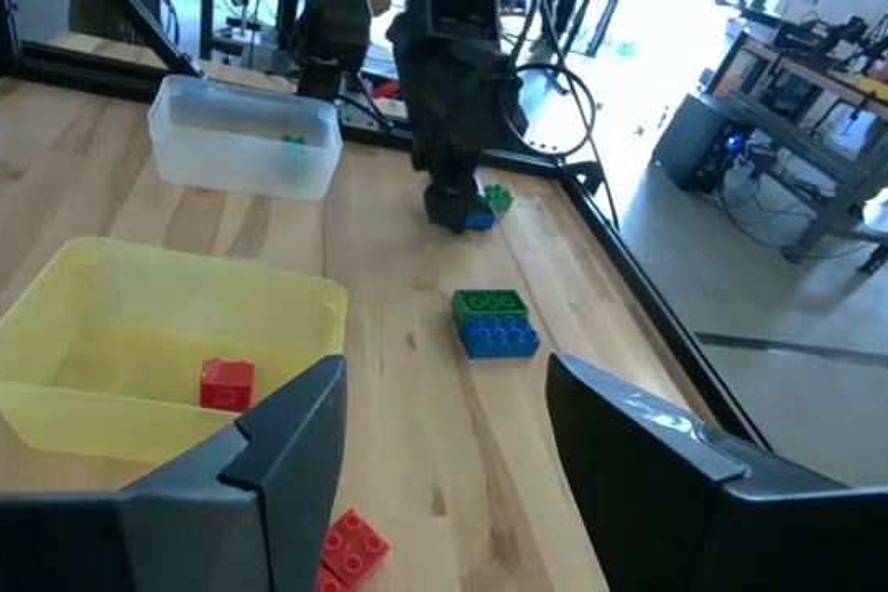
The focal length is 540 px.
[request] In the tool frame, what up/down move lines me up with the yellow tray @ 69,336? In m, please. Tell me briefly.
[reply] Shift 0.096 m down.
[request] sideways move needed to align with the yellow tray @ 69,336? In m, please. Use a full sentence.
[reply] Taken left-right from the claw, the yellow tray @ 69,336 is located 0.237 m to the left.
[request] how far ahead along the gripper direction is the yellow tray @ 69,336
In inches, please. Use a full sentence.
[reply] Ignoring sideways offset, the yellow tray @ 69,336 is ahead of the fingertips along the gripper's axis by 8.9 in.
